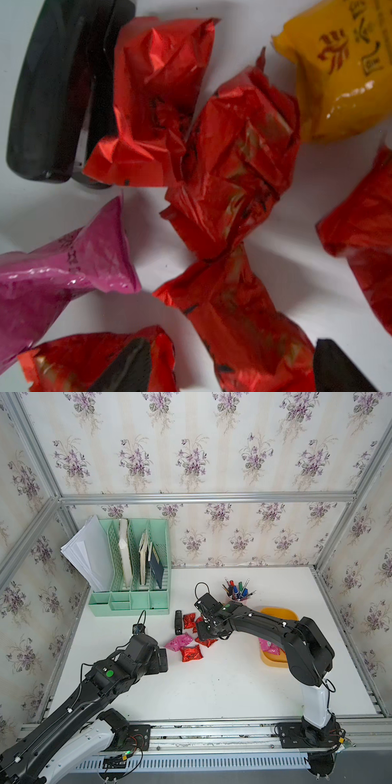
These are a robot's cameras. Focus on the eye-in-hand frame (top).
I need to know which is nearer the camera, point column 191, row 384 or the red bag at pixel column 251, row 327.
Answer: That's the red bag at pixel column 251, row 327.
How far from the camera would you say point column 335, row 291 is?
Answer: It's about 13.6 centimeters away.
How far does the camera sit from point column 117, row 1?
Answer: That's 14.5 centimeters.
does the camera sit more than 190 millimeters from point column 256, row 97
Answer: No.
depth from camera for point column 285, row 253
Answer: Depth: 14.3 centimeters.
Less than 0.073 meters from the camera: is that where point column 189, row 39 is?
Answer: No.
